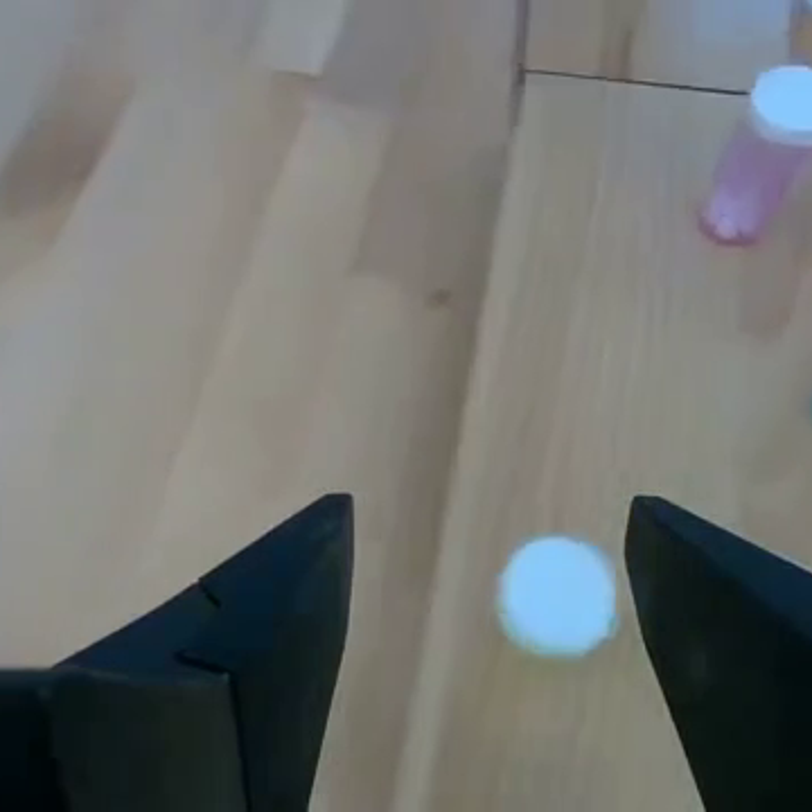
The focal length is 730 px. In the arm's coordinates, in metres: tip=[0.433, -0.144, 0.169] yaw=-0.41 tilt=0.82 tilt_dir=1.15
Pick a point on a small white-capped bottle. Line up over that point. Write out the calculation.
Small white-capped bottle: pixel (555, 596)
Going straight down, the gripper lands at: (455, 664)
Gap right in the image ≈ 0.020 m
Gap up in the image ≈ 0.006 m
Image right, in the arm's axes = (cos(yaw), sin(yaw)) = (cos(-0.41), sin(-0.41)) = (0.917, -0.399)
Image up, in the arm's axes = (-sin(yaw), cos(yaw)) = (0.399, 0.917)
Move = gap right * image right + gap up * image up = 0.020 * (0.917, -0.399) + 0.006 * (0.399, 0.917) = (0.021, -0.002) m
New position = tip + move = (0.433, -0.144) + (0.021, -0.002) = (0.454, -0.146) m
Length of the move = sqrt(0.021^2 + (-0.002)^2) = 0.021 m
Lined up to begin with (within 0.02 m)? 0.021 >= 0.02, so no
